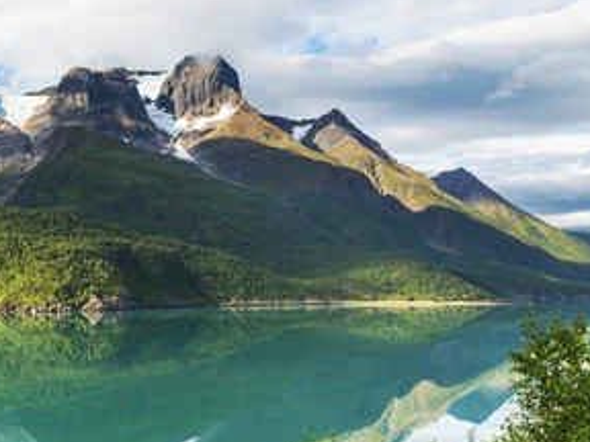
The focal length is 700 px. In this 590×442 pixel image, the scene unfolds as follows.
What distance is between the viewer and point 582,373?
55.6ft

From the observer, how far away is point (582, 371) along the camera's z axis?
17.1 meters

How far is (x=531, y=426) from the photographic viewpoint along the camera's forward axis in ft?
57.2

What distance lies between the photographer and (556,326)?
18.2 meters

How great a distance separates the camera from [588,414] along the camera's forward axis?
626 inches

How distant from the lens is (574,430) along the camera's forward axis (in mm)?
15722

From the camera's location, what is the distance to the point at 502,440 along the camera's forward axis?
71.1 ft
